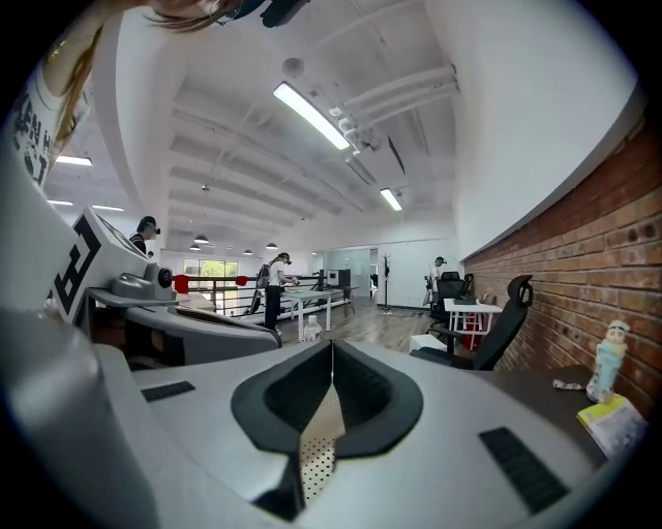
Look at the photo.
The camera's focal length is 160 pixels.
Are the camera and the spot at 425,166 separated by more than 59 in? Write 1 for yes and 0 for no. 1
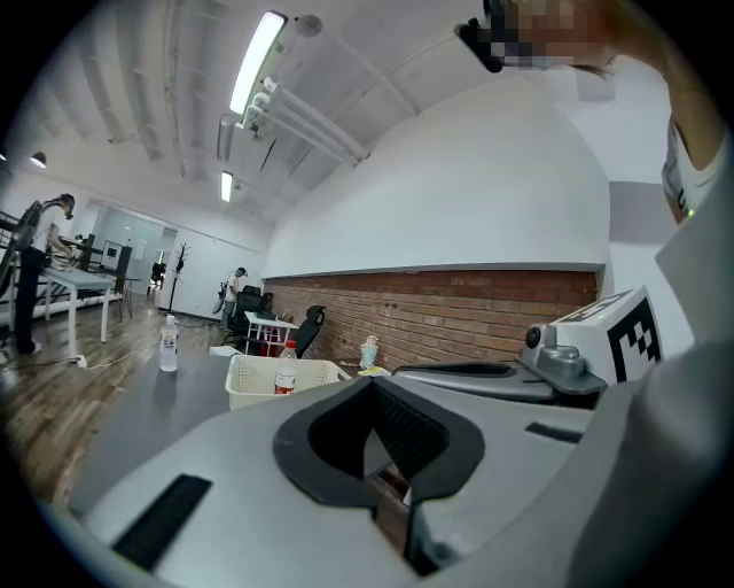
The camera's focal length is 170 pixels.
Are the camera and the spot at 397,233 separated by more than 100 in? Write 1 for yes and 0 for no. 0
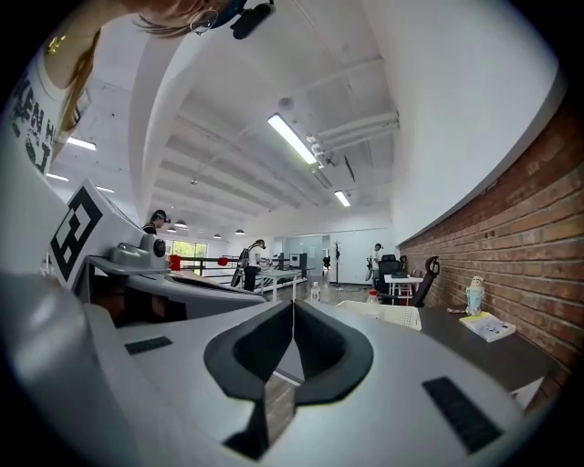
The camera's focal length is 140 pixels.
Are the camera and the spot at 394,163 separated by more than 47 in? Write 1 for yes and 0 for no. 1
